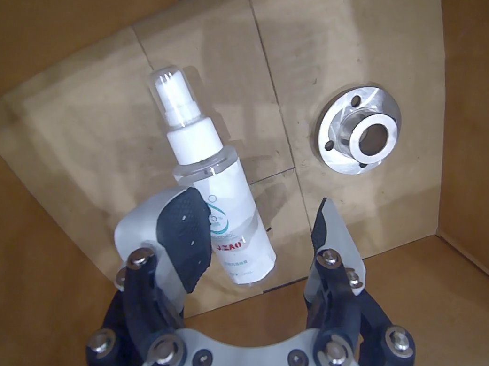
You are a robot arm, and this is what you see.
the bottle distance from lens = 11.4 cm
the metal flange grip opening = 6.0 cm
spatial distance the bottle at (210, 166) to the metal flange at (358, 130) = 9.2 cm
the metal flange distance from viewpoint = 13.5 cm
